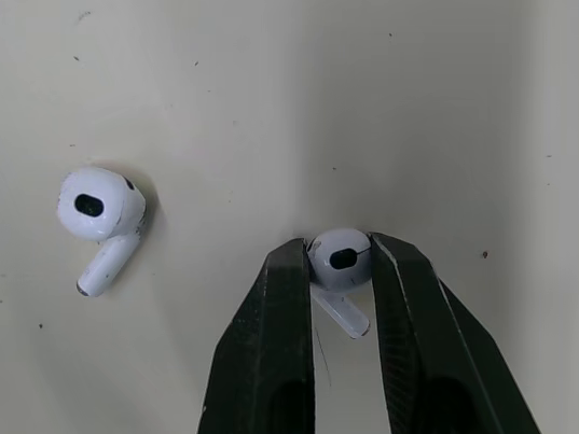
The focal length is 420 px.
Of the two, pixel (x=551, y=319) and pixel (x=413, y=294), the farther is pixel (x=551, y=319).
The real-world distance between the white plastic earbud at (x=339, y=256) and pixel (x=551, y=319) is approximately 6.8 centimeters.
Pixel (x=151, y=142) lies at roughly 9.8 centimeters from the camera.
